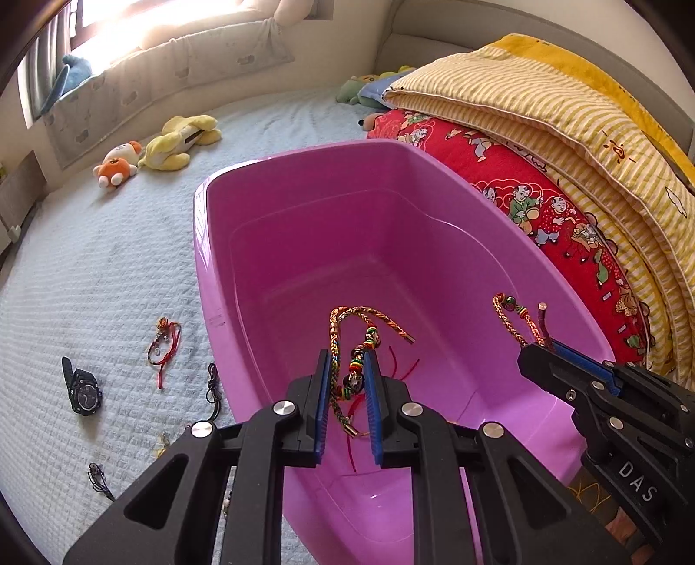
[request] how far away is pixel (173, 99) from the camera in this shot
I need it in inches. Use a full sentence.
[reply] The z-distance from the camera to pixel (173, 99) is 28.3 in.
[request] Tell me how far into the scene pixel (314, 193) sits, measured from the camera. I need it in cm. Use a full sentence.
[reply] Looking through the camera, pixel (314, 193) is about 29.2 cm away.
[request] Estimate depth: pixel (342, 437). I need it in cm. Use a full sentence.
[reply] In this image, the depth of pixel (342, 437) is roughly 26.4 cm.
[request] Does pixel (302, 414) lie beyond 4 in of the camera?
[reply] No
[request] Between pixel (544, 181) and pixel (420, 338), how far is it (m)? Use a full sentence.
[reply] The distance of pixel (420, 338) from pixel (544, 181) is about 0.259 m.
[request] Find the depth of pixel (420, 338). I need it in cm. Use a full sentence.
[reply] The range from the camera to pixel (420, 338) is 34.3 cm.
